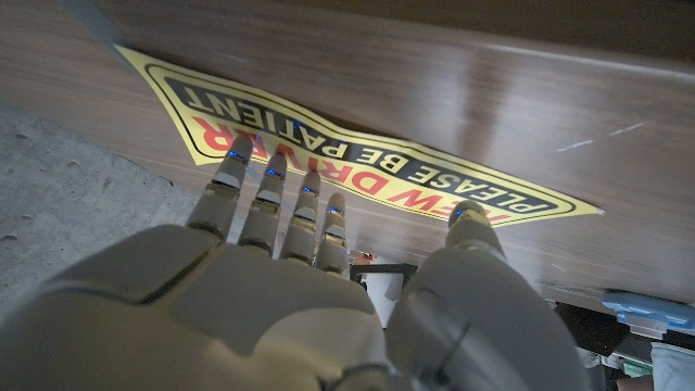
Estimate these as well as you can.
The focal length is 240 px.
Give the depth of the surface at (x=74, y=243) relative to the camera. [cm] 30.3 centimeters
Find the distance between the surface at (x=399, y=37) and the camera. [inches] 2.9 inches
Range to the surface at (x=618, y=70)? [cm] 6.7 centimeters
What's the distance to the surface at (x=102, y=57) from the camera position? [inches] 4.8 inches
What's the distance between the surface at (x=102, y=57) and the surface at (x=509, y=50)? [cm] 18.1 centimeters
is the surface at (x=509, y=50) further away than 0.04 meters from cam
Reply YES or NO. YES
